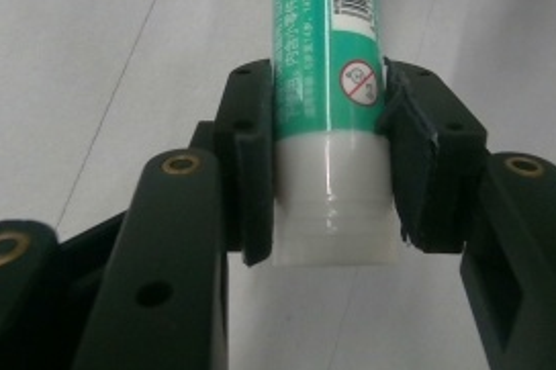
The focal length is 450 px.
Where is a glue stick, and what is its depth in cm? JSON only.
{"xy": [336, 229], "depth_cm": 7.6}
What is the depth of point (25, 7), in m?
0.15
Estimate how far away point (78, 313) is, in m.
0.06
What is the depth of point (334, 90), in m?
0.08
